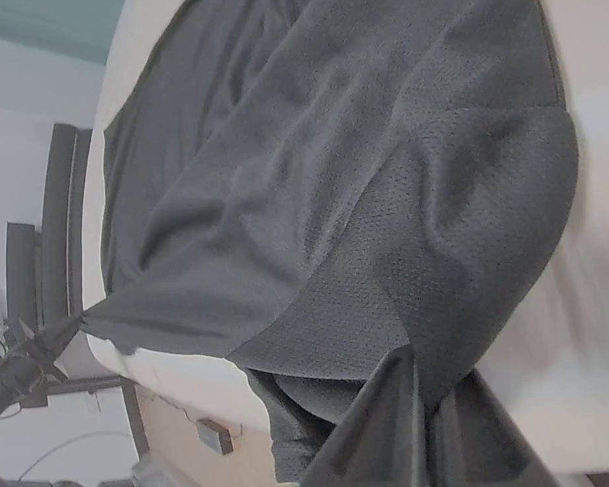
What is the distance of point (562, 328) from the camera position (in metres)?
0.085

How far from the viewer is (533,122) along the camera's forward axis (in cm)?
7.9

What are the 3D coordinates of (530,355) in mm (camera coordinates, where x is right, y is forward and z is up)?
(69, 94, -40)

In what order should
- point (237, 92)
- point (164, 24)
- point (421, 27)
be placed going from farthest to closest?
1. point (164, 24)
2. point (237, 92)
3. point (421, 27)

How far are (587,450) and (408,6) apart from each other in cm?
17.7

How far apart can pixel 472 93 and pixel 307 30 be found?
91 mm

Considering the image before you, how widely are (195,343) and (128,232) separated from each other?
0.676ft

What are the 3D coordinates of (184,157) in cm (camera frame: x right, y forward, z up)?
(-10.1, 28.3, 6.6)

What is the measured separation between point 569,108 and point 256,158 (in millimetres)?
154

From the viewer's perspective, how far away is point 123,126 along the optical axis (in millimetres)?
472

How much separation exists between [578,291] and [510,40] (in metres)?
0.083

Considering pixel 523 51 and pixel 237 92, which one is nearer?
pixel 523 51

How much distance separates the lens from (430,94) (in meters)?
0.098

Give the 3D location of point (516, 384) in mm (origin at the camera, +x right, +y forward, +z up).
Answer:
(66, 98, -51)

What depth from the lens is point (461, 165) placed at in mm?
90

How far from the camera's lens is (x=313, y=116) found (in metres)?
0.150

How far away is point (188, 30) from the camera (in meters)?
0.319

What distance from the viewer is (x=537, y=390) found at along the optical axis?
0.093m

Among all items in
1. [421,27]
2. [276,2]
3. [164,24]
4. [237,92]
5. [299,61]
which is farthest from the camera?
[164,24]

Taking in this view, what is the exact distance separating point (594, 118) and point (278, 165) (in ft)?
0.449

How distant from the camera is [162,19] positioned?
446 mm
